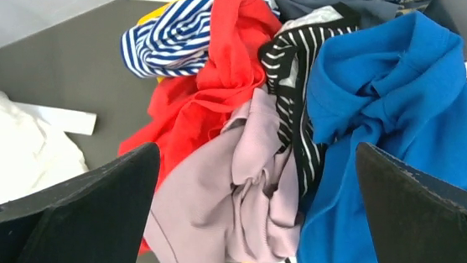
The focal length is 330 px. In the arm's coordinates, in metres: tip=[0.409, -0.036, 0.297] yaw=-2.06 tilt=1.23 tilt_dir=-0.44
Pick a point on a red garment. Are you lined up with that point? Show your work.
Red garment: at (191, 107)
Where the gripper would land if it went straight down: (280, 185)
Offset right in the picture ≈ -0.088 m
Offset up in the picture ≈ 0.076 m
Picture right, in the arm's axes = (cos(yaw), sin(yaw)) = (cos(-2.06), sin(-2.06)) = (-0.470, -0.883)
Picture up, in the arm's axes = (-sin(yaw), cos(yaw)) = (0.883, -0.470)
Move = offset right · picture right + offset up · picture up = -0.088 · (-0.470, -0.883) + 0.076 · (0.883, -0.470) = (0.108, 0.042) m
Target = tip + move = (0.409, -0.036) + (0.108, 0.042) = (0.517, 0.006) m
Distance to move = √(0.108² + 0.042²) = 0.116 m
Lined up (within 0.02 m)? 0.116 ≥ 0.02, so no
